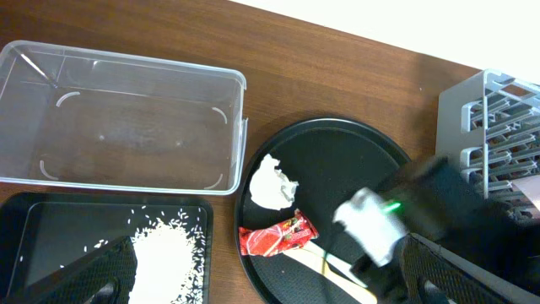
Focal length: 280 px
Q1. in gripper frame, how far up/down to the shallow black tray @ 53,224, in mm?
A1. down: 191 mm

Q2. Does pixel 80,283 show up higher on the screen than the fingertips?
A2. no

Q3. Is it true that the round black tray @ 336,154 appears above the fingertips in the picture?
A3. yes

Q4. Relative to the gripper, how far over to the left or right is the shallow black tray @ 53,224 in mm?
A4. left: 314 mm

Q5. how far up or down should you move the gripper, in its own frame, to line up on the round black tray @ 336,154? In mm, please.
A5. down: 158 mm

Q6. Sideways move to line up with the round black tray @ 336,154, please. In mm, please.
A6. right: 118 mm

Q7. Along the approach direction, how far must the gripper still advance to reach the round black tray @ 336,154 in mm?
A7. approx. 389 mm

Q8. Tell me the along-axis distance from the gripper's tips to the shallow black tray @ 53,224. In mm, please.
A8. approx. 231 mm

